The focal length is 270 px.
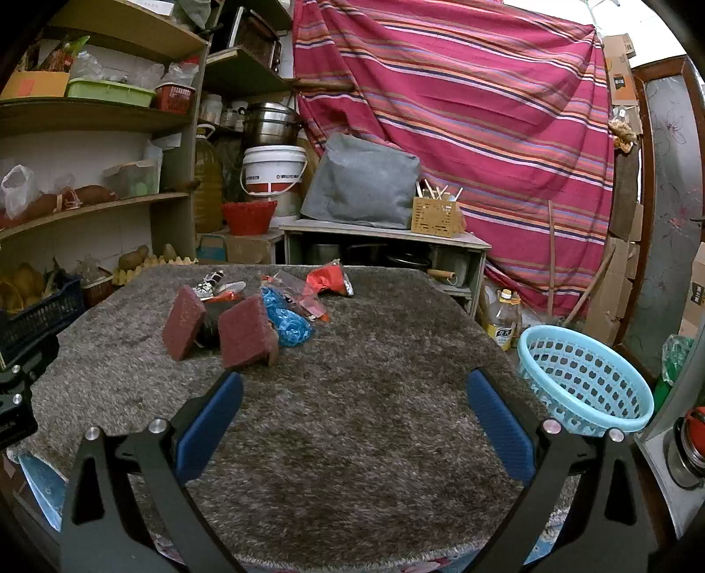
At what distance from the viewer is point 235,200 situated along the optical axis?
117.8 cm

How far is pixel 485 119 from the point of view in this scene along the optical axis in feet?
3.424

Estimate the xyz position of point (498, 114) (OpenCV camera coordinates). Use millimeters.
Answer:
(721, -877, 1008)

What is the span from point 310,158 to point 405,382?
49.48 inches

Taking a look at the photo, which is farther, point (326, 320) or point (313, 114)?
point (313, 114)

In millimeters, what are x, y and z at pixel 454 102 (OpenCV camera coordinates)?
(493, -916, 1036)

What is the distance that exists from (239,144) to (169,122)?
1.583 feet

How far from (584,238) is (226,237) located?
1.834 m

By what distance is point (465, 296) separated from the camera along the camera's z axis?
3.217 ft

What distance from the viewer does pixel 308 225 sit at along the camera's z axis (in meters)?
0.990

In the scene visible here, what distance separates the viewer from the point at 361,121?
1135 mm

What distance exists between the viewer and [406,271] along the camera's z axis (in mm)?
635

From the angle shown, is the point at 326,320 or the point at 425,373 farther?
the point at 326,320

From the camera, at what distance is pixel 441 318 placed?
0.415m

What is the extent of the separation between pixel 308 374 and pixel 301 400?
0.041 meters

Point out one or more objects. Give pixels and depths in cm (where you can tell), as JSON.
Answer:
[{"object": "grey shaggy table cover", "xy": [353, 441], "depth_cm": 19.8}, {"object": "red foil wrapper", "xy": [328, 280], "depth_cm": 47.4}, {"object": "oil bottle", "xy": [502, 326], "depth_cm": 112.5}, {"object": "black-and-white wrapper", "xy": [209, 282], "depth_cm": 39.5}, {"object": "blue crumpled bag", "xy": [287, 322], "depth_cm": 33.4}, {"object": "light blue basket", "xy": [582, 379]}]

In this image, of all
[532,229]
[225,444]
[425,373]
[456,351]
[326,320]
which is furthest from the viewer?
[532,229]

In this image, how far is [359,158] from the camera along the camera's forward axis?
970 millimetres
